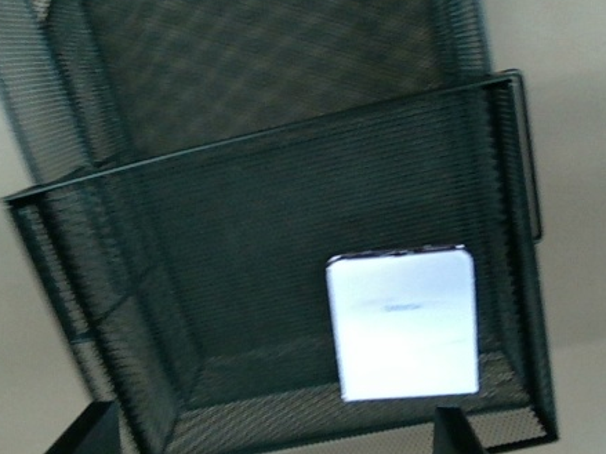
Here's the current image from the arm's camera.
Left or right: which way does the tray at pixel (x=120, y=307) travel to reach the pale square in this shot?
Right

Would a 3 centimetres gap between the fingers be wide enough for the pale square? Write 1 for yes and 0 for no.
0

